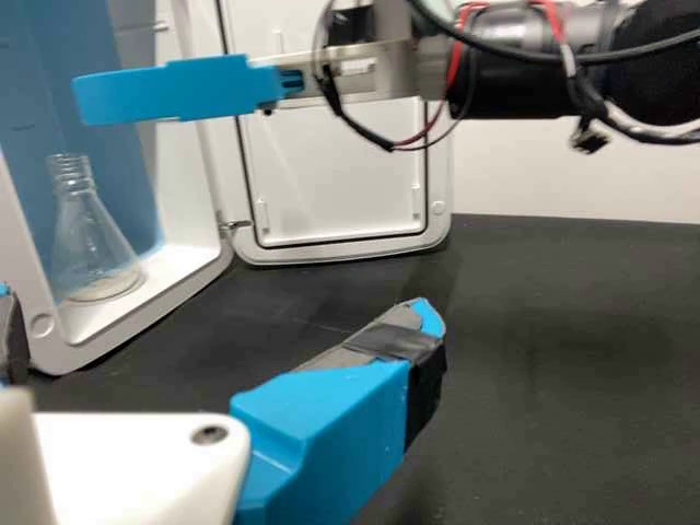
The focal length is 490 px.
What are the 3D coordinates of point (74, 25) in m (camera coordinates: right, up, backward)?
(-0.300, 0.263, -0.547)

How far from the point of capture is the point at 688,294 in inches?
18.38

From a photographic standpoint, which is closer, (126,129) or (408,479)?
(408,479)

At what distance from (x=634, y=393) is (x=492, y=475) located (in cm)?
13.3

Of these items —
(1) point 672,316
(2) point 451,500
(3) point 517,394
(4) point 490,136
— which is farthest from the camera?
(4) point 490,136

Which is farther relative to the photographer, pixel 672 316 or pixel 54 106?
pixel 54 106

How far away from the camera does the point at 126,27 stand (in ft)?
1.690

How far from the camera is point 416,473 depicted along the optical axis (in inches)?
11.71

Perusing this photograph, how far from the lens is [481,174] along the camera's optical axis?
708 millimetres

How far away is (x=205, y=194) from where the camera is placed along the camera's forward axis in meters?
0.568

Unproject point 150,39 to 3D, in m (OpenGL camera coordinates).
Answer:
(-0.203, 0.232, -0.512)

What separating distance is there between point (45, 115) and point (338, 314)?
43.6 centimetres

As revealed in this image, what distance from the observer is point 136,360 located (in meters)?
0.441

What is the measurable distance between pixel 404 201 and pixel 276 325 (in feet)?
0.741

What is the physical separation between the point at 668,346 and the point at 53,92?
69.7 centimetres

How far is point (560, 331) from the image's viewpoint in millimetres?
426

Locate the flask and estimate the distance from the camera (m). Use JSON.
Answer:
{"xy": [89, 234], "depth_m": 0.477}

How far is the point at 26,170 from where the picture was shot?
23.18 inches
